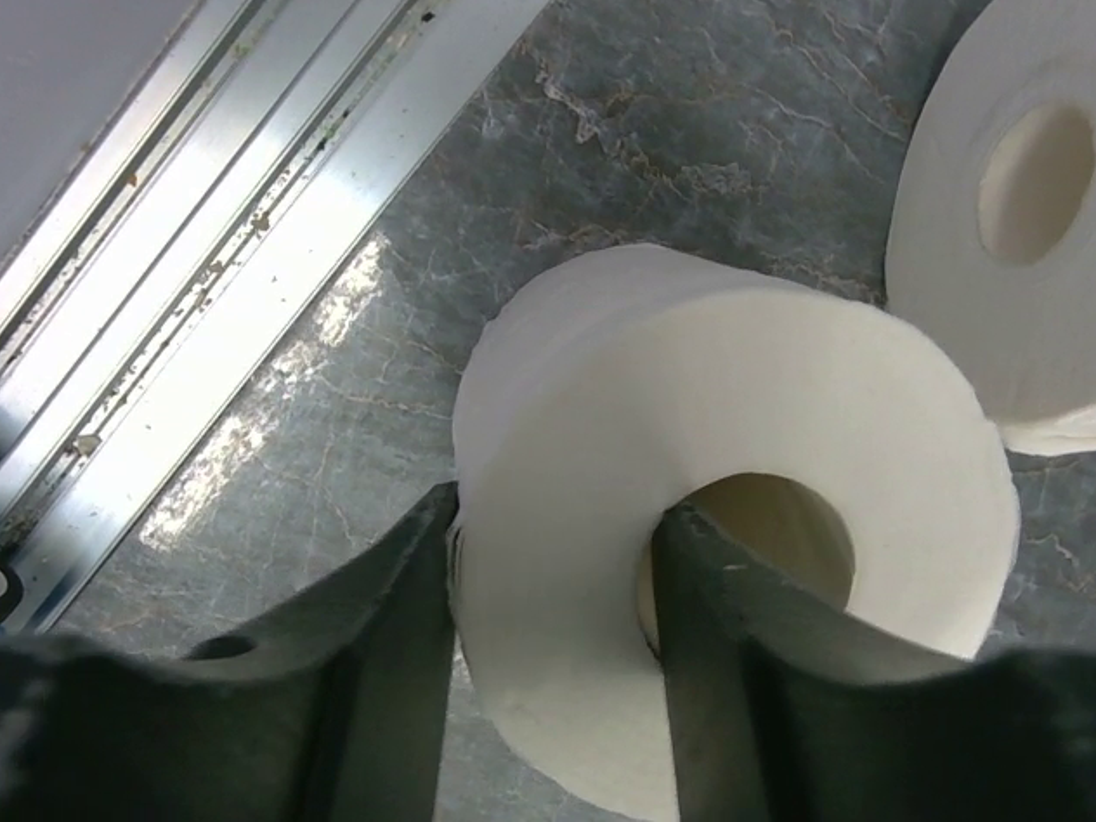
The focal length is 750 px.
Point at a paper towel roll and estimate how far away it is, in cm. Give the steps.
Position in the image: (767, 380)
Edge pixels: (457, 631), (947, 359)
Size in the image = sqrt((947 - 457)^2 + (631 - 359)^2) = 560 px
True size ≈ 9.0 cm
Distance = focal length * true size / size in the image = 750 * 9.0 / 560 = 12.1 cm
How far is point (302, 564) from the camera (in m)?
0.224
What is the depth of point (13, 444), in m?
0.213
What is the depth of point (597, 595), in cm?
12.4
